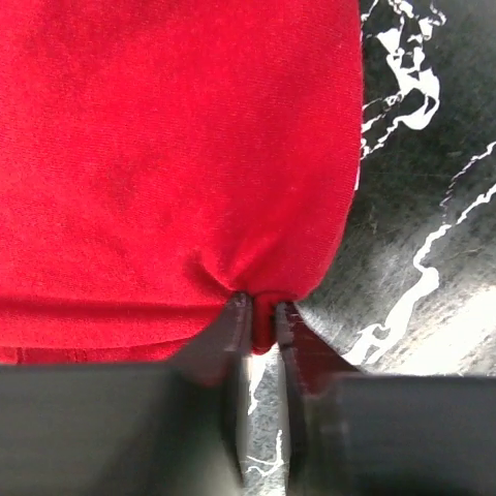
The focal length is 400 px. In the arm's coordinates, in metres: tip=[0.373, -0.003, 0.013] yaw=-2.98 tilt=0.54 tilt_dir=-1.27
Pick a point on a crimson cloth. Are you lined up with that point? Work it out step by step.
Crimson cloth: pixel (149, 157)
Spot straight below the gripper: (266, 304)
Gap right in the image: about -0.039 m
Gap up in the image: about 0.053 m
Image right, in the arm's axes = (cos(yaw), sin(yaw)) = (cos(-2.98), sin(-2.98)) = (-0.987, -0.161)
Image up, in the arm's axes = (-sin(yaw), cos(yaw)) = (0.161, -0.987)
Move = gap right * image right + gap up * image up = -0.039 * (-0.987, -0.161) + 0.053 * (0.161, -0.987) = (0.047, -0.046) m
Target = tip + move = (0.373, -0.003) + (0.047, -0.046) = (0.420, -0.049) m
Distance to move = sqrt(0.047^2 + (-0.046)^2) = 0.066 m
Lined up (within 0.02 m)? 0.066 >= 0.02, so no
